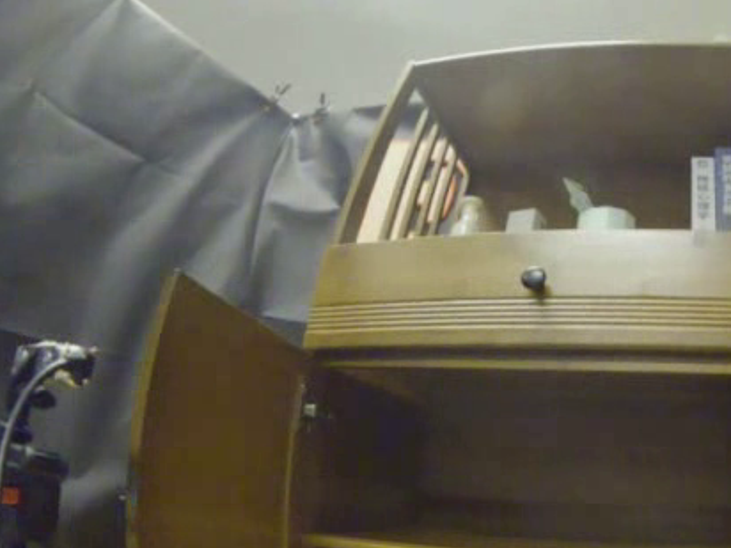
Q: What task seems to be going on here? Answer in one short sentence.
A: The robot seems to be opening or closing a cabinet door.
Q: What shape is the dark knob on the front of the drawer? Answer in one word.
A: Round
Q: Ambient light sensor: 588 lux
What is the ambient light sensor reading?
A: 588 lux
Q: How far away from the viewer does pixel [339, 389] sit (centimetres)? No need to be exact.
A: 67 centimetres
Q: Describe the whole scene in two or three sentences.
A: A wooden cabinet stands with its lower left door open, showing a dark and seemingly empty space inside. Above it are a drawer front and an open shelf holding a few small items and some books. Grey sheeting hangs behind on the left, with some dark equipment and a cable at the lower left edge.
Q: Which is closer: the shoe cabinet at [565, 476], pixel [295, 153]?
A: The shoe cabinet at [565, 476]
